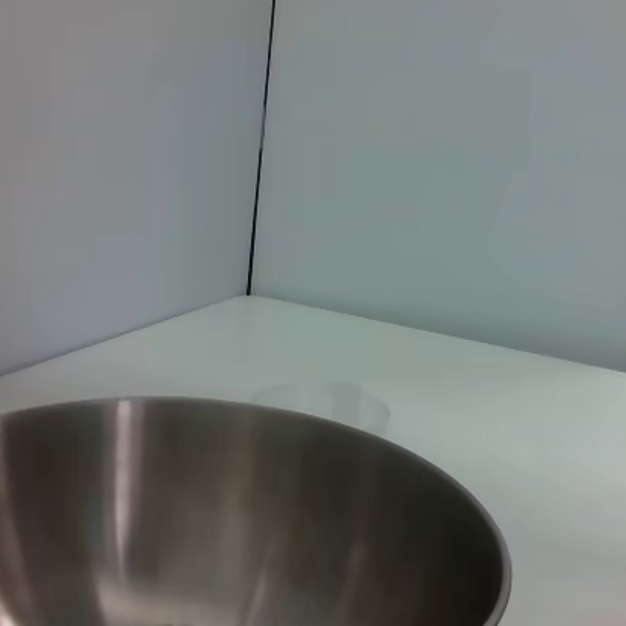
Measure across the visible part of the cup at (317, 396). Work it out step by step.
Physical span ≈ 9.7 cm
Opposite edges: (273, 385), (390, 415)
Span in pixels = √((390 − 273)² + (415 − 385)²) = 121 px
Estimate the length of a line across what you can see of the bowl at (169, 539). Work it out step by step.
Physical span ≈ 9.9 cm
Opposite edges: (170, 398), (170, 625)
Span in pixels = 625 − 398 = 227 px
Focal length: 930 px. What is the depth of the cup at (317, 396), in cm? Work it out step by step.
Depth = focal length × physical span ÷ span in pixels = 930 × 9.7 ÷ 121 = 74.6 cm
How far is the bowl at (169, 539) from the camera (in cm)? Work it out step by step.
Depth = focal length × physical span ÷ span in pixels = 930 × 9.9 ÷ 227 = 40.6 cm
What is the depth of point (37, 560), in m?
0.39
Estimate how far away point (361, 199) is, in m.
0.96
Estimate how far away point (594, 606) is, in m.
0.45
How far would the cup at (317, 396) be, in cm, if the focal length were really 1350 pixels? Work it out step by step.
Depth = focal length × physical span ÷ span in pixels = 1350 × 9.7 ÷ 121 = 108.2 cm
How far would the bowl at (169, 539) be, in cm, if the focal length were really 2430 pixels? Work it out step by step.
Depth = focal length × physical span ÷ span in pixels = 2430 × 9.9 ÷ 227 = 106.0 cm
